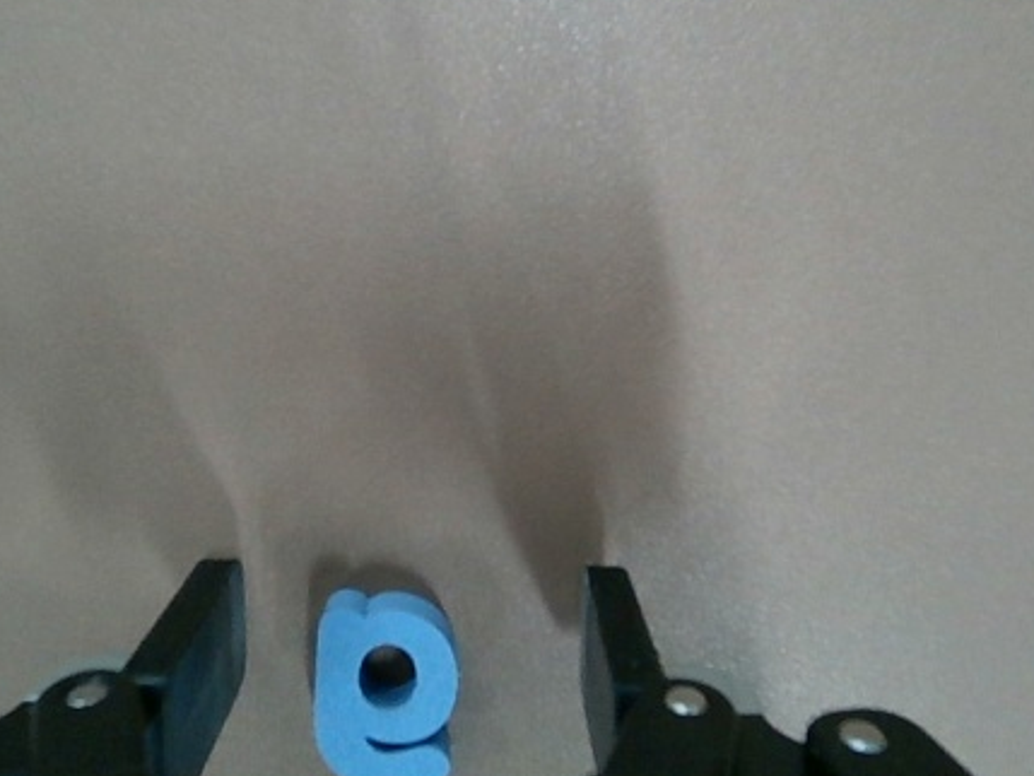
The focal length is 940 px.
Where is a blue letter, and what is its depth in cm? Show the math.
Position in the image: (379, 719)
Edges: (314, 689), (456, 695)
Span in pixels = √((456 - 314)² + (695 - 689)²) = 142 px
Real span ≈ 2.4 cm
Depth = focal length × real span / span in pixels = 940 × 2.4 / 142 = 15.9 cm
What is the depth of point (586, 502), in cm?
15.9
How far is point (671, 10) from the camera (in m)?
0.148
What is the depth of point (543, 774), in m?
0.165
